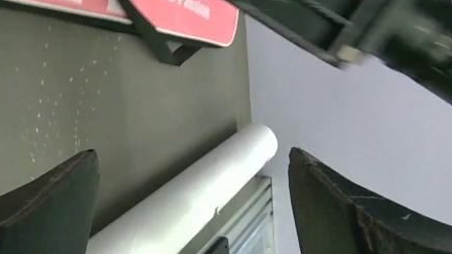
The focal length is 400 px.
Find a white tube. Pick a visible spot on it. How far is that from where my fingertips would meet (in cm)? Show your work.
Where the fingertips would meet: at (191, 160), depth ≈ 14.9 cm
White tube: at (137, 246), depth ≈ 35.2 cm
Ahead = object depth − fingertip depth = 35.2 − 14.9 = 20.3 cm
Right of the fingertips ≈ -4.7 cm
Down from the fingertips ≈ 10.2 cm
Distance = √(ahead² + right² + down²) = √(20.3² + (-4.7)² + 10.2²) = 23.2 cm
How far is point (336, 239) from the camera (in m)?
0.098
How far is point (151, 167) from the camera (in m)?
0.459
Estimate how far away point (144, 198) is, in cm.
45.0
